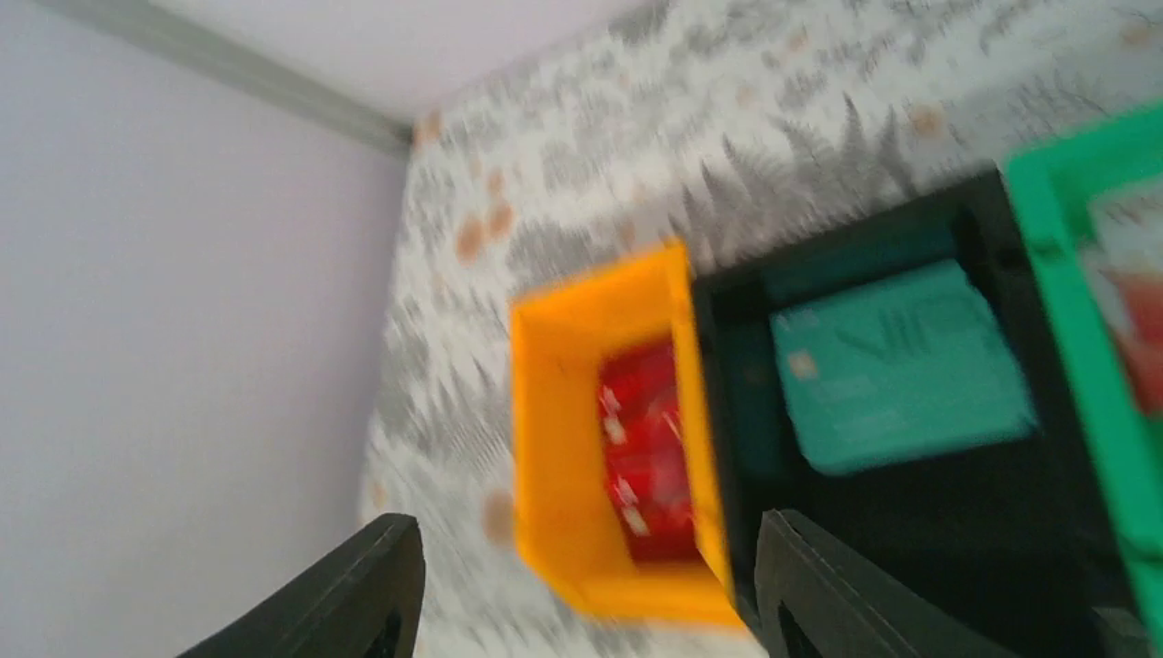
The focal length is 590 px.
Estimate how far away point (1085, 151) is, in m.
0.176
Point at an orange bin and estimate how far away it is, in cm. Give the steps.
Location: (591, 318)
Endpoints: (584, 278), (634, 618)
Apparent size = √((634 - 584)² + (618 - 278)²) = 344 px
Physical size ≈ 17.7 cm
Distance from the camera = focal length × physical size / apparent size = 590 × 17.7 / 344 = 30.4 cm
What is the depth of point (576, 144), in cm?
44.8
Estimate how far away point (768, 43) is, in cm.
34.9
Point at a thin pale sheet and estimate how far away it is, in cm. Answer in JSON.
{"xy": [728, 122], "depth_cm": 35.8}
